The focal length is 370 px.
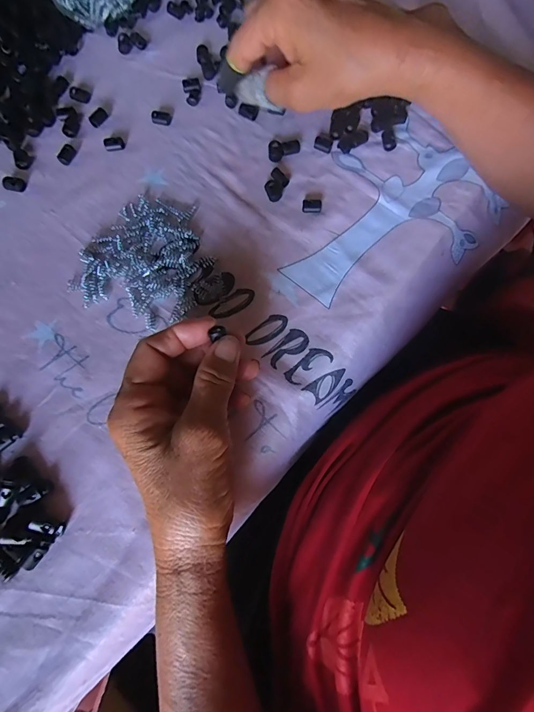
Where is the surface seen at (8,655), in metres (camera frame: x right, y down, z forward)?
(-0.154, 0.179, 0.222)

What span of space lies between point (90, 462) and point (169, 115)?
0.29m

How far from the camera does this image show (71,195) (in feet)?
0.99

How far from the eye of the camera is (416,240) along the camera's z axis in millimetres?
292

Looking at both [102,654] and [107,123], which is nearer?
[102,654]

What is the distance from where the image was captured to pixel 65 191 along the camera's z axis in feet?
1.00

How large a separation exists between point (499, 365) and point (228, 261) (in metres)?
0.21

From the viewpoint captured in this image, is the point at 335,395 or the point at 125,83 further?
the point at 125,83

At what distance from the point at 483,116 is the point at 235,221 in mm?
182

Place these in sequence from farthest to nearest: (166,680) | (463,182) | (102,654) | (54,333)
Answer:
1. (463,182)
2. (54,333)
3. (102,654)
4. (166,680)

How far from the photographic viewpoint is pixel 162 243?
0.942ft

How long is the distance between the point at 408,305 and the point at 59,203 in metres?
0.29

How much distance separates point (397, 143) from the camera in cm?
31.4

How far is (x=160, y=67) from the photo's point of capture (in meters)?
0.33

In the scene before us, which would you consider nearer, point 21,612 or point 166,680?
point 166,680

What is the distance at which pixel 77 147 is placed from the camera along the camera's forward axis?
0.32 m

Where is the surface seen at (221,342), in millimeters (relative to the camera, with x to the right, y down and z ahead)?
(-27, -8, 220)

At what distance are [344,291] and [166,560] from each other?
8.24 inches

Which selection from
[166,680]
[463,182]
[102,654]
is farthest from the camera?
[463,182]

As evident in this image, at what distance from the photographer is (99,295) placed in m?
0.28

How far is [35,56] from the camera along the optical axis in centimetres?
33.1

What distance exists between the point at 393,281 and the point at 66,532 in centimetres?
28.6

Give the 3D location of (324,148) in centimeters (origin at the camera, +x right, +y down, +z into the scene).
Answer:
(4.8, -17.4, 31.1)
